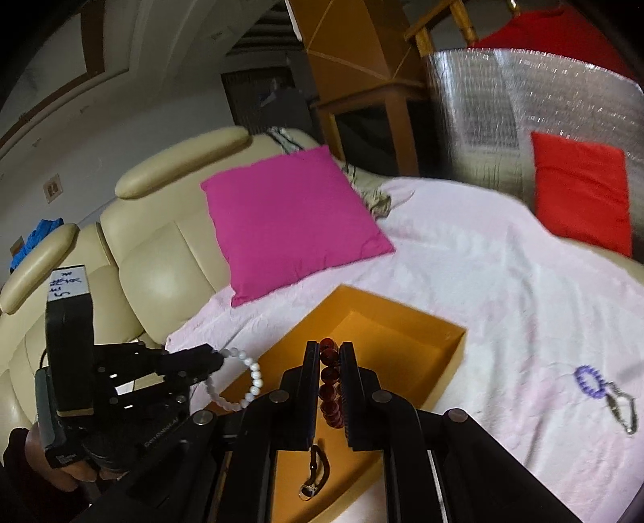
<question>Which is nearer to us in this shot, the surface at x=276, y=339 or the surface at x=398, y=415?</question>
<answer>the surface at x=398, y=415</answer>
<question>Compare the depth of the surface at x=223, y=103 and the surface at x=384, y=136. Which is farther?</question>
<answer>the surface at x=223, y=103</answer>
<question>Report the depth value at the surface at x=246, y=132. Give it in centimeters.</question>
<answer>~75.7 centimeters</answer>
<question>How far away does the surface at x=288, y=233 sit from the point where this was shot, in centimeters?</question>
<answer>~52.6 centimeters</answer>
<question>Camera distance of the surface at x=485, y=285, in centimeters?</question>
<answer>~37.4 centimeters</answer>
